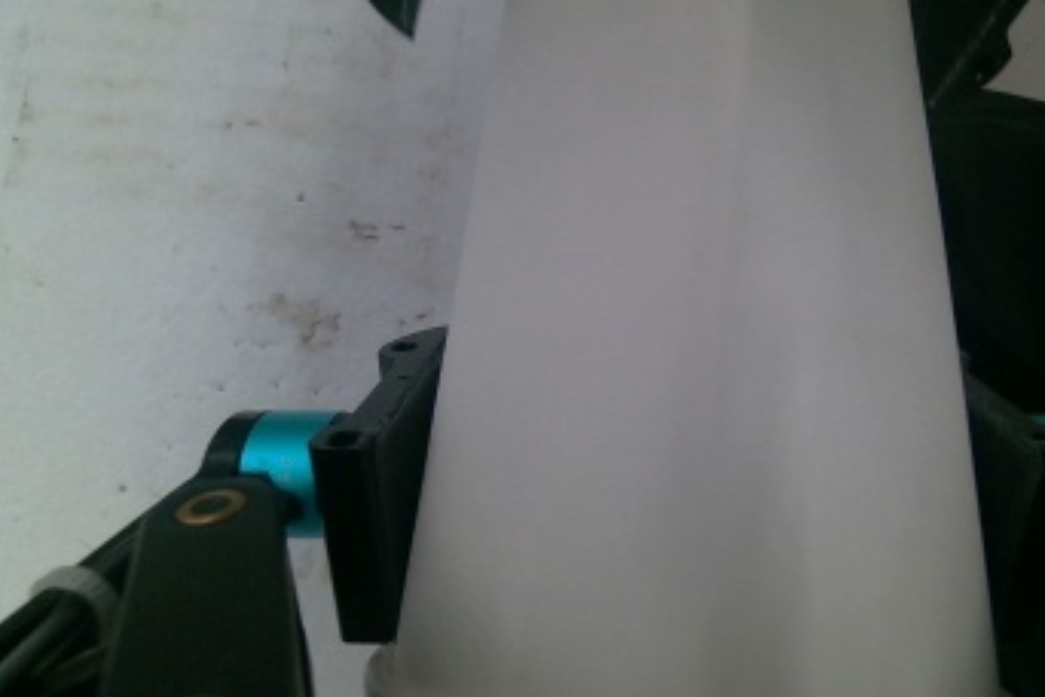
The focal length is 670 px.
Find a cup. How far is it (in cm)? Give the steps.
Location: (692, 307)
Opposite edges: (444, 366), (957, 366)
Size in the image = 957 - 444 = 513 px
Physical size ~ 5.8 cm
Depth = focal length * physical size / size in the image = 670 * 5.8 / 513 = 7.6 cm
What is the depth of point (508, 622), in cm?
6.6
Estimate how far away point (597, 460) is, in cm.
6.8
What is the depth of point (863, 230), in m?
0.073
